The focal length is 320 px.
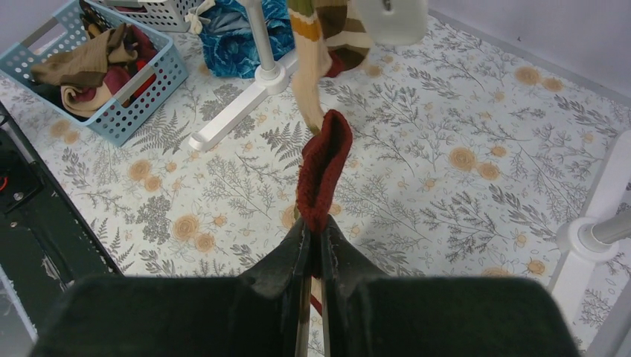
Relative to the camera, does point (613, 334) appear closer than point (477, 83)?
Yes

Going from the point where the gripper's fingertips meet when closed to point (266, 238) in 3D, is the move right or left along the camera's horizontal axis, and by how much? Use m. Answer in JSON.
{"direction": "left", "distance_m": 0.076}

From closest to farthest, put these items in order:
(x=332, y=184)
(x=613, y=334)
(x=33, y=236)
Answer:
(x=332, y=184)
(x=613, y=334)
(x=33, y=236)

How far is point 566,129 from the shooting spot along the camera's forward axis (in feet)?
1.60

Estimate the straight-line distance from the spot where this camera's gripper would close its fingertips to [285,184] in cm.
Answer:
35.9

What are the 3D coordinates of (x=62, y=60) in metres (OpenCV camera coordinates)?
(-0.505, -0.240, 0.629)

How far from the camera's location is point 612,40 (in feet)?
1.56

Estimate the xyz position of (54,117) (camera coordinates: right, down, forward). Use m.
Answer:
(-0.519, -0.127, 0.626)

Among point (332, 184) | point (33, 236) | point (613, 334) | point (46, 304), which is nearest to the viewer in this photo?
point (332, 184)

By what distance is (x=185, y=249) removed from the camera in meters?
0.48

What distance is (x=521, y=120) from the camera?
1.653 feet

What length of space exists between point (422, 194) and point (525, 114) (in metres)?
0.22

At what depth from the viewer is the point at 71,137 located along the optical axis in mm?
599

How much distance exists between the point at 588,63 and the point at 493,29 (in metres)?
0.16

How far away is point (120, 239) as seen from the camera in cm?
49.8

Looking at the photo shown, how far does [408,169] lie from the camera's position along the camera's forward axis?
49.1 cm

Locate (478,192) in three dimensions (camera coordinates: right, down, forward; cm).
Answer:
(23.2, 1.4, 46.3)

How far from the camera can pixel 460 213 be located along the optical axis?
0.45 m

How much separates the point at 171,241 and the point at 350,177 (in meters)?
0.29

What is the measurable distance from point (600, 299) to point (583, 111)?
285 millimetres

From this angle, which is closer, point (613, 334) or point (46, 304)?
point (613, 334)

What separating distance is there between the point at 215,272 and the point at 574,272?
0.46 metres

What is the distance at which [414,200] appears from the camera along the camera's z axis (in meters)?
0.47

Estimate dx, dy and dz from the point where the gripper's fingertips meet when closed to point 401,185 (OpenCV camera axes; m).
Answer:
(0.125, -0.013, 0.332)

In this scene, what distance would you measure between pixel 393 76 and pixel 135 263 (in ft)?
1.71

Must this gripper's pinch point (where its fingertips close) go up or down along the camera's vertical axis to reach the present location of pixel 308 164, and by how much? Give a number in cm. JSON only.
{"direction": "up", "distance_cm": 2.5}

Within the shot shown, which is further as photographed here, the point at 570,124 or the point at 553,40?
the point at 553,40
